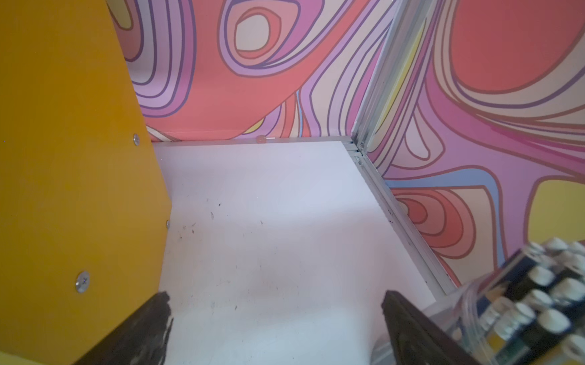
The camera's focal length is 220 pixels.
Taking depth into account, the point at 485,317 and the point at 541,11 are 30.4 centimeters apart.
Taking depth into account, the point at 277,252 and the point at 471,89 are 33.8 centimeters apart.
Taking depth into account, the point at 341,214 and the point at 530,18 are 29.9 centimeters apart.
